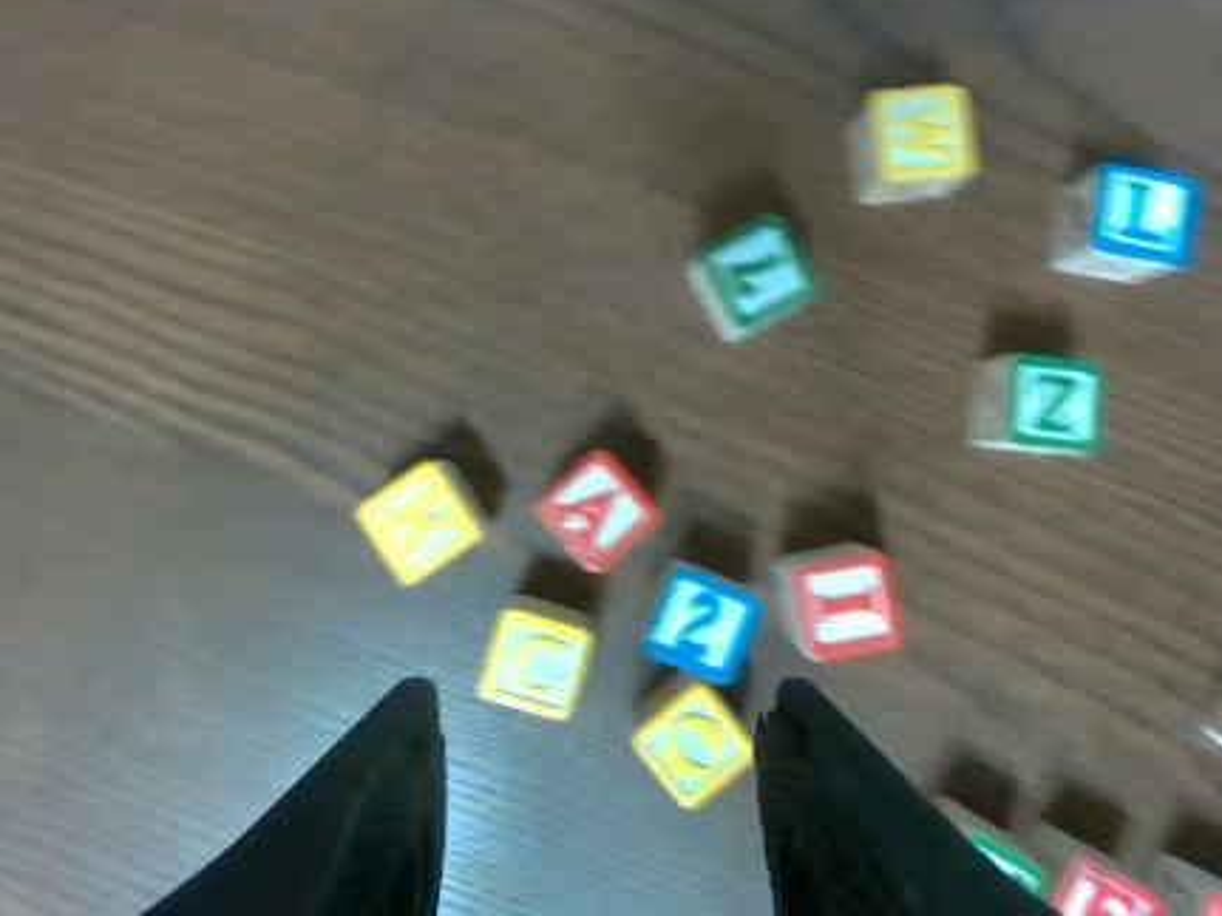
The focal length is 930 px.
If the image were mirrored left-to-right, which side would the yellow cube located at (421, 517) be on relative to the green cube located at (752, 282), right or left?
Right

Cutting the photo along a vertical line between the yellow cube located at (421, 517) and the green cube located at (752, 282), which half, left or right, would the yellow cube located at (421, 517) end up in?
Left

